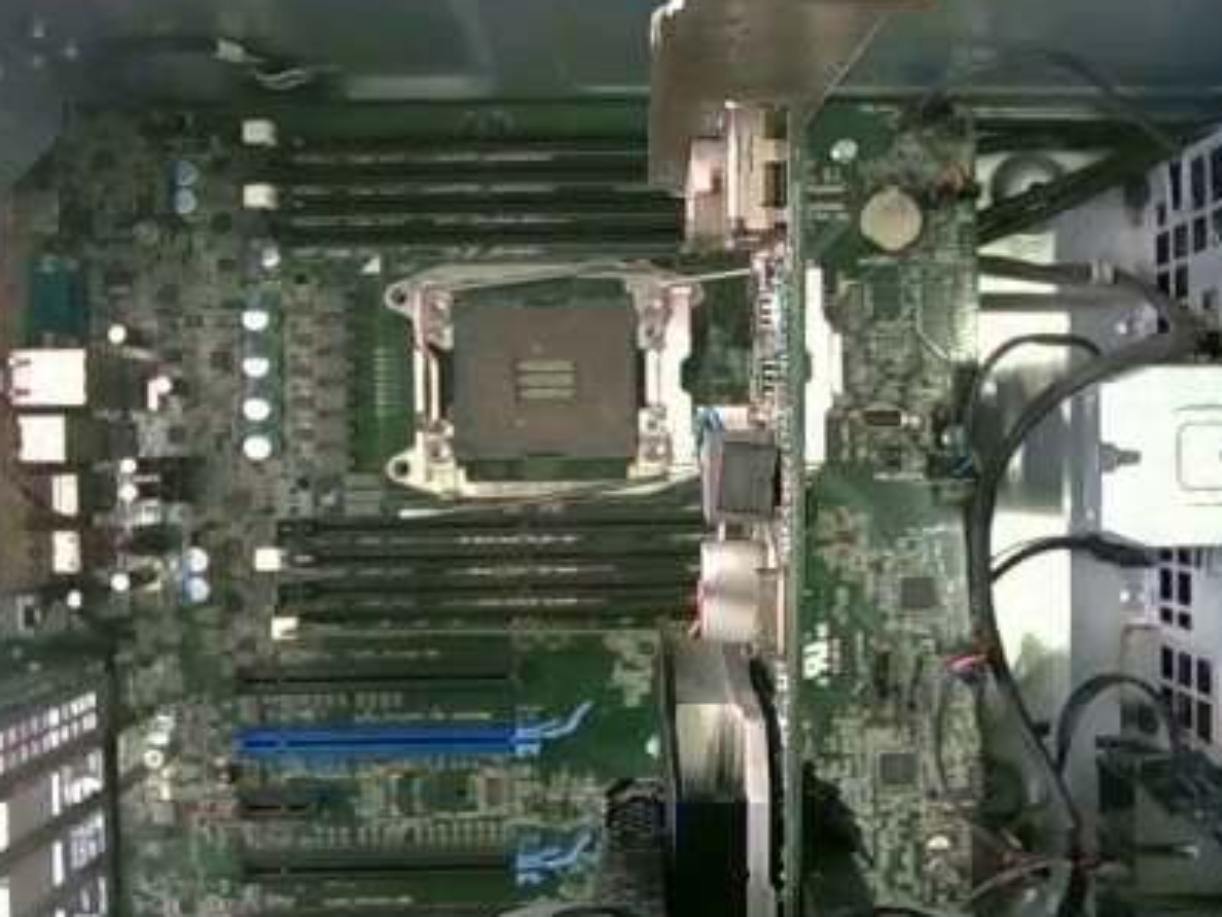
What's the minimum gripper opening that fits around the CPU socket, in cm?
About 8.6 cm.
Say the depth of the CPU socket. In cm, please.
39.6 cm.
